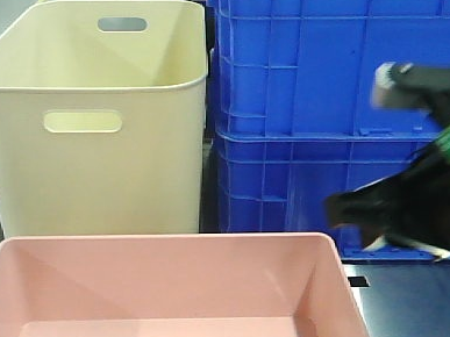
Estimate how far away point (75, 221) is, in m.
0.628
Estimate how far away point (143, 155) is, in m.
0.591
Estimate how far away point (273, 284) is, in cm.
58.1
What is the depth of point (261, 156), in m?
0.619
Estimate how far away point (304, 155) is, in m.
0.623
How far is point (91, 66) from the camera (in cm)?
91.0
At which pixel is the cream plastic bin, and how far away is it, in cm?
(91, 119), 94.8 cm
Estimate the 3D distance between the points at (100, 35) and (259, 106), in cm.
39.3
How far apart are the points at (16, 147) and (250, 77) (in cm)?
24.9
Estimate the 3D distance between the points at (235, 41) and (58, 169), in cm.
22.4
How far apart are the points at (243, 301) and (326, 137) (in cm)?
19.2
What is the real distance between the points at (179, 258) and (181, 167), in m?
0.098
